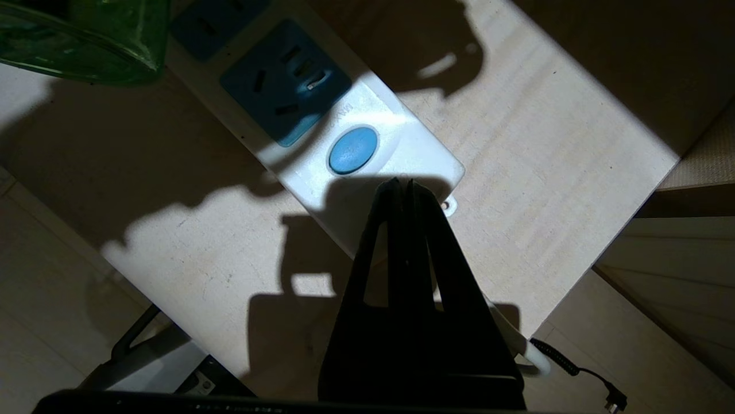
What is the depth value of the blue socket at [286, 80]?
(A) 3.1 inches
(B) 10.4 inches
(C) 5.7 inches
(C) 5.7 inches
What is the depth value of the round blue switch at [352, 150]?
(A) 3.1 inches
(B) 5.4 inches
(B) 5.4 inches
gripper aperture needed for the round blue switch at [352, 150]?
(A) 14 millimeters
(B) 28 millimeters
(A) 14 millimeters
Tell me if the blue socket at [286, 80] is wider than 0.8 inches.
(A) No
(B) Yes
(B) Yes
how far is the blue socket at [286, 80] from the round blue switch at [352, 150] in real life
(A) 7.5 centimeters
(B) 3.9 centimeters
(B) 3.9 centimeters
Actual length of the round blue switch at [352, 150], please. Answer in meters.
0.022 meters.
